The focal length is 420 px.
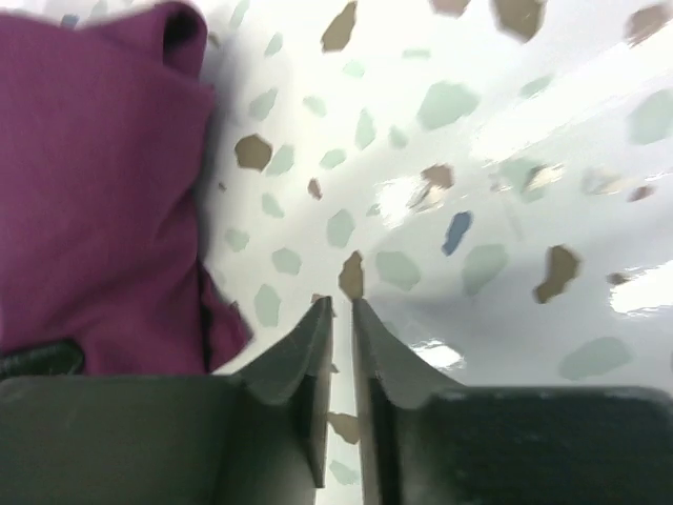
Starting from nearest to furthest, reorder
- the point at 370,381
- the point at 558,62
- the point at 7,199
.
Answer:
1. the point at 370,381
2. the point at 558,62
3. the point at 7,199

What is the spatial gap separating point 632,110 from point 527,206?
1.44 inches

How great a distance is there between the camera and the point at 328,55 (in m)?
0.154

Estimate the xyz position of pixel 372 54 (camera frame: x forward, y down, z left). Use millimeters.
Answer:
(145, -72, -10)

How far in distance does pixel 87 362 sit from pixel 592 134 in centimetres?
20.3

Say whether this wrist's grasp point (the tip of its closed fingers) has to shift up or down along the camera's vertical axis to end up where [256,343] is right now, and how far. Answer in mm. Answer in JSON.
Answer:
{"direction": "down", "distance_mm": 23}

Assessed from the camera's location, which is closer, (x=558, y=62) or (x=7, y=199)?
(x=558, y=62)

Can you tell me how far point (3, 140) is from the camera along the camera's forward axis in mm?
136

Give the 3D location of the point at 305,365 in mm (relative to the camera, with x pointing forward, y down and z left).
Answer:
(86, 22, 8)

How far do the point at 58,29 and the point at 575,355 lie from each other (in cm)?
19.7

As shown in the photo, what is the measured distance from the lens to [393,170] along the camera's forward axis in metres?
0.150

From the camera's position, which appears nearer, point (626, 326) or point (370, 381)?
point (370, 381)

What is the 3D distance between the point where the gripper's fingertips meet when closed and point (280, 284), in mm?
48

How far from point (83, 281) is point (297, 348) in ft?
0.349

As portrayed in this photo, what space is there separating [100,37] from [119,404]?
150mm

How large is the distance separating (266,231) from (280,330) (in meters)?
0.046

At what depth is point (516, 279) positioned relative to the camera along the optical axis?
135 millimetres

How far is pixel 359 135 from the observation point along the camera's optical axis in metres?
0.154

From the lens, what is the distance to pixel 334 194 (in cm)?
16.4

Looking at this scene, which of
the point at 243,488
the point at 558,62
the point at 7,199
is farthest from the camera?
the point at 7,199

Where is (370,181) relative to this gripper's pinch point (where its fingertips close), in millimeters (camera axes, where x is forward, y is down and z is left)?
(6, -47, -11)

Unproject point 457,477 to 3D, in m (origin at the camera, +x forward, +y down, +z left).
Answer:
(0.032, 0.017, -0.009)

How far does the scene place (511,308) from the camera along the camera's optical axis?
138 millimetres

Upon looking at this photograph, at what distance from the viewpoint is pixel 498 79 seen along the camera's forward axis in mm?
127

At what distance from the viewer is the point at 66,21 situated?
0.230m

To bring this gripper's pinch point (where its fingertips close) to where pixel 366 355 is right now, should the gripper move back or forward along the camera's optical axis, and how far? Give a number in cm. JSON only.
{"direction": "back", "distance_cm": 5.5}
